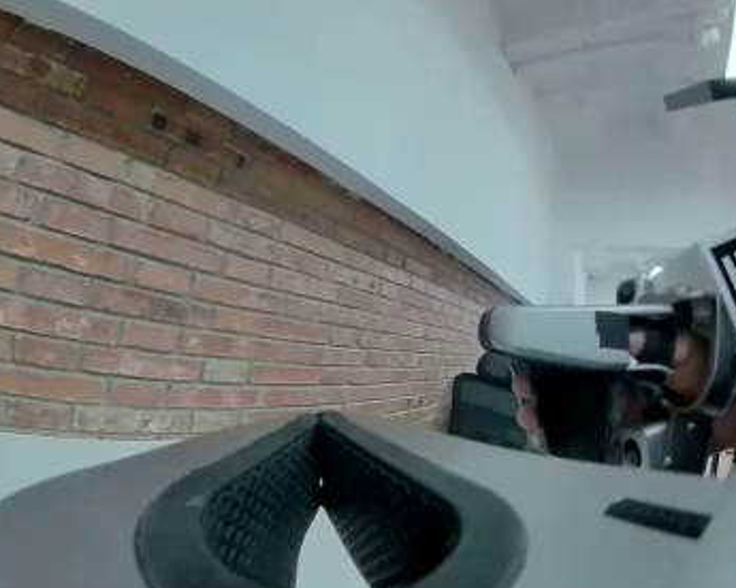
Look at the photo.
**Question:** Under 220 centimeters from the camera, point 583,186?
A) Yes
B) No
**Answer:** B) No

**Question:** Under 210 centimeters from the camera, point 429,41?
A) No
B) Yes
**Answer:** B) Yes

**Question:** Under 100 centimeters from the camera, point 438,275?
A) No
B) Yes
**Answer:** A) No

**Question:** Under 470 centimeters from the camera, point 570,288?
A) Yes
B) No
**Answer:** A) Yes

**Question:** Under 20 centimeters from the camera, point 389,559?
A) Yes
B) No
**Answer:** A) Yes

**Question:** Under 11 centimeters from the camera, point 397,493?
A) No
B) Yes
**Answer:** B) Yes

